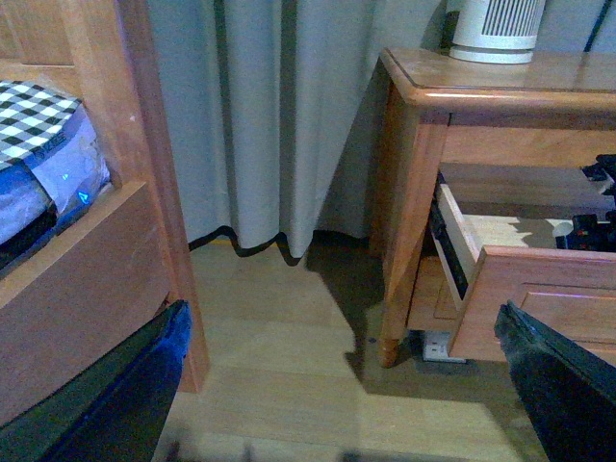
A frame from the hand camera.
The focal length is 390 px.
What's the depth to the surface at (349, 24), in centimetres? 72.5 centimetres
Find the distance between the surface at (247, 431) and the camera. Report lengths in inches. 24.0 inches
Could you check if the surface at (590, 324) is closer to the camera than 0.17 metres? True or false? False
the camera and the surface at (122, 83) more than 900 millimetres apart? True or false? False
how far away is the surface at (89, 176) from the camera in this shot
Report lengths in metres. 0.376 metres
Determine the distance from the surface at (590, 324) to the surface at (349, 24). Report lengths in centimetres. 63.5 centimetres
